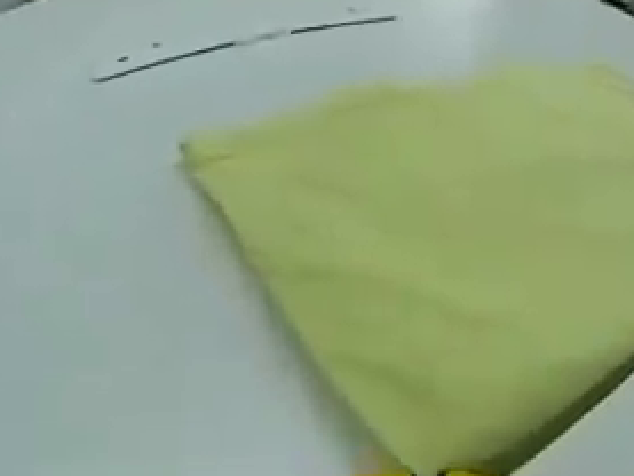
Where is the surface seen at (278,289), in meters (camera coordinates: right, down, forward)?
(-0.015, 0.019, 0.183)

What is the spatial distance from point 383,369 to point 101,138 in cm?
24.1

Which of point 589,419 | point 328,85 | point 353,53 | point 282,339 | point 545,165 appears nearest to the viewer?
point 589,419

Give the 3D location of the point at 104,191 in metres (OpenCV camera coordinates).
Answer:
(-0.118, -0.027, 0.247)

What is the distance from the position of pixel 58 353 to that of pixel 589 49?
20.35 inches

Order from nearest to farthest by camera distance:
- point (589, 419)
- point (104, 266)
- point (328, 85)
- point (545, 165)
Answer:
point (589, 419) → point (104, 266) → point (545, 165) → point (328, 85)

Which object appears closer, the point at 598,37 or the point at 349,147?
the point at 349,147

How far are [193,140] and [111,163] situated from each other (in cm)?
5.2

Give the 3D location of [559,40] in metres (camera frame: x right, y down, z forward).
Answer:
(0.244, -0.216, 0.433)

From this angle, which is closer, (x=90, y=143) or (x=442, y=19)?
(x=90, y=143)

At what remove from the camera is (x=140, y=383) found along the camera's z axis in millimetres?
159

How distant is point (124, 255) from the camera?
0.21 metres

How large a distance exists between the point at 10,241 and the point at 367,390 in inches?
8.02

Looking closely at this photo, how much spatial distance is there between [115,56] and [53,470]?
1.258 ft

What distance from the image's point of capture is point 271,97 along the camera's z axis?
0.32 metres

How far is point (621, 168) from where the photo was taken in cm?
23.7

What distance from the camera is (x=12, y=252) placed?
0.22m

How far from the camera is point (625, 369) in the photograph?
0.476ft

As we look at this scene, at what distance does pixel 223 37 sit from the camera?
41.6cm

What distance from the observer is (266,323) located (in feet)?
0.57

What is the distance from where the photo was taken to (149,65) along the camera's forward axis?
38.1 centimetres

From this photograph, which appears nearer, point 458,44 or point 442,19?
point 458,44

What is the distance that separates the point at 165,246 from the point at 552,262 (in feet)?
0.55
